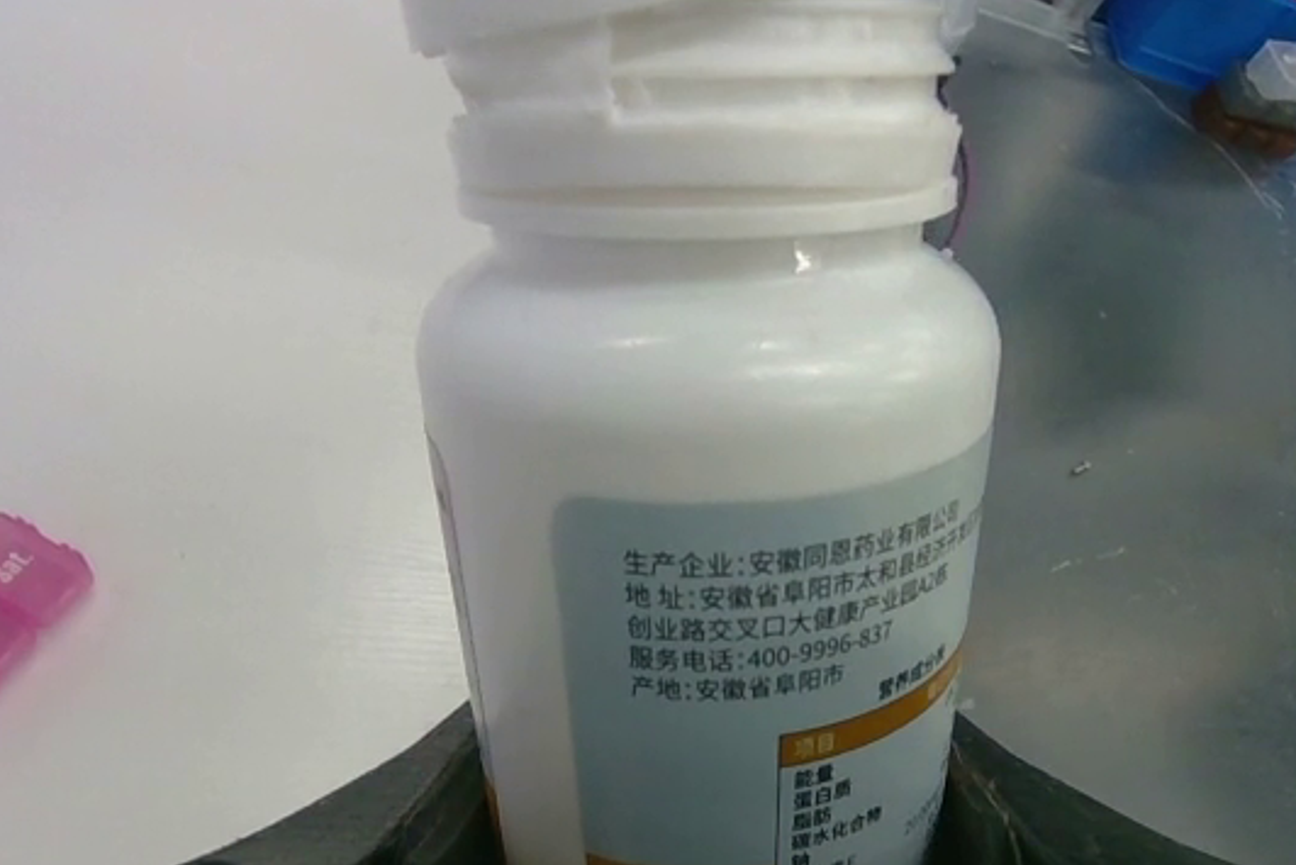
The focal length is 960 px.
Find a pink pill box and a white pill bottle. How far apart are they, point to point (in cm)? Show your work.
Pink pill box: pixel (20, 578), depth ≈ 33.5 cm
White pill bottle: pixel (710, 371), depth ≈ 6.6 cm
Difference in the image plane ≈ 25.2 cm
Depth difference = 33.5 − 6.6 = 26.9 cm
Distance = √(difference in the image plane² + depth difference²) = √(25.2² + 26.9²) = 36.9 cm
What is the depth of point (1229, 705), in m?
0.530
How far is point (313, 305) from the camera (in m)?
0.434
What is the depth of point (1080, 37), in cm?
72.8
